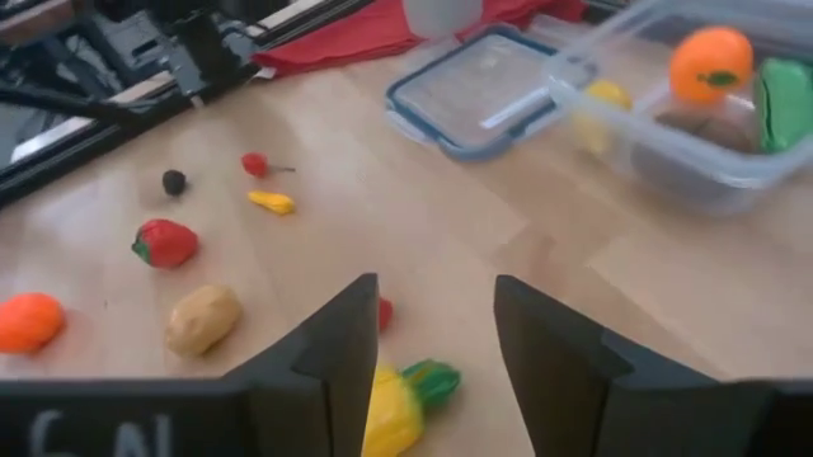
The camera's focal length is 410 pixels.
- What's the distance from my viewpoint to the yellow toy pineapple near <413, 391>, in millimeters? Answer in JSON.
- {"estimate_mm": 217}
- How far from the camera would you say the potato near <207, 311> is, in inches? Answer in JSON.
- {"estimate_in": 11.5}
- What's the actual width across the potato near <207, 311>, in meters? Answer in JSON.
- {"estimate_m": 0.039}
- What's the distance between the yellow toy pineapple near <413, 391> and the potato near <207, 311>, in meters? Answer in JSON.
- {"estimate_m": 0.165}
